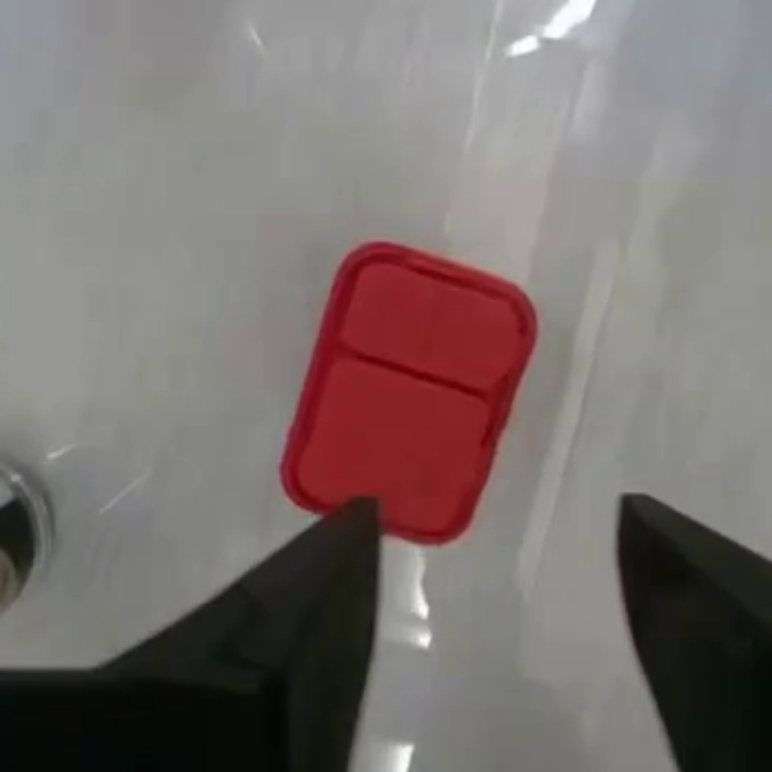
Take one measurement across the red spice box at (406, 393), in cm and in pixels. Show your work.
Actual size ~ 4.9 cm
Opposite edges: (310, 364), (505, 424)
Size in the image = sqrt((505 - 310)**2 + (424 - 364)**2) = 204 px
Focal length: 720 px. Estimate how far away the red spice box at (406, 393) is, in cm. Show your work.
Distance = focal length * actual size / size in the image = 720 * 4.9 / 204 = 17.3 cm
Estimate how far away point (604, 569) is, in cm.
26.6
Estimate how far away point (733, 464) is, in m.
0.26
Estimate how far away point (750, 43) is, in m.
0.23
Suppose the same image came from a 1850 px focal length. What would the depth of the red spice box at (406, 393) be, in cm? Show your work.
Distance = focal length * actual size / size in the image = 1850 * 4.9 / 204 = 44.4 cm
